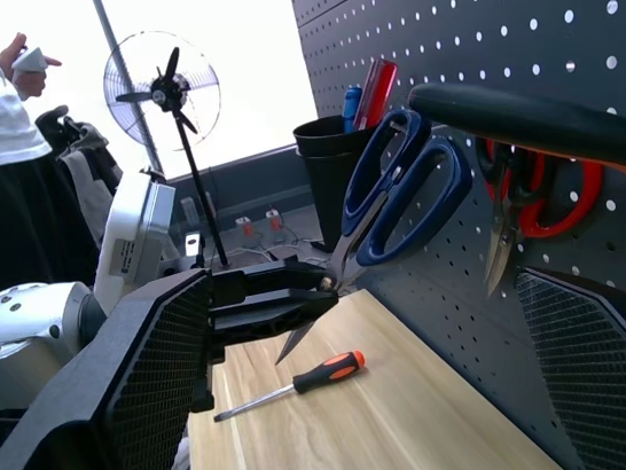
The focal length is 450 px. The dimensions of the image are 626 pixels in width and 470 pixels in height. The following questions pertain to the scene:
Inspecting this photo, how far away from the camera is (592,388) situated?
76mm

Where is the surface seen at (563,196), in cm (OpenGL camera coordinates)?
(14.2, 2.2, -25.4)

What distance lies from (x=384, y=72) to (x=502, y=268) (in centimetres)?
17.6

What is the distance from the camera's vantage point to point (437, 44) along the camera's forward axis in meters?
0.33

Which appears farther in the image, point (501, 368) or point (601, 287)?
point (501, 368)

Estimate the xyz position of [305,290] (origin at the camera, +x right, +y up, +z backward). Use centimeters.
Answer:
(-0.4, -3.1, -24.9)

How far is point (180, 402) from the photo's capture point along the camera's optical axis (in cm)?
8.1

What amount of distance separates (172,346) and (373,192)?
16.1 cm

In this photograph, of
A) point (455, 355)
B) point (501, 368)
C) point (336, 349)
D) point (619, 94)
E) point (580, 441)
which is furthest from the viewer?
point (336, 349)

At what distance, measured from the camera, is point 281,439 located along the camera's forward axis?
1.472ft

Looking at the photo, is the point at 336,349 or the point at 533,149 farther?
the point at 336,349

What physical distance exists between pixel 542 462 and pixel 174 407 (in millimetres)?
374

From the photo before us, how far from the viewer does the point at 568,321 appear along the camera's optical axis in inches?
3.27

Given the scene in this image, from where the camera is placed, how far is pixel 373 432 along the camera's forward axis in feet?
1.40

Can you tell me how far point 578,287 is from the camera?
0.270 ft

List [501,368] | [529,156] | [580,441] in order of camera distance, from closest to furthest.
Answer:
[580,441] < [529,156] < [501,368]

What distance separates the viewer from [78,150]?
4.487 ft

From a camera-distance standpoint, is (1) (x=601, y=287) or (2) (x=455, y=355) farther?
(2) (x=455, y=355)

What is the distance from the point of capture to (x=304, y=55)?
2.088 ft

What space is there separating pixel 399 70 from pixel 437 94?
0.808 ft

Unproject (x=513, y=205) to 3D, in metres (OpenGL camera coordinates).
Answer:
(0.125, 0.018, -0.280)

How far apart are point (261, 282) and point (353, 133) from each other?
0.17 m

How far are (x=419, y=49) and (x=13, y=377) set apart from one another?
345 millimetres
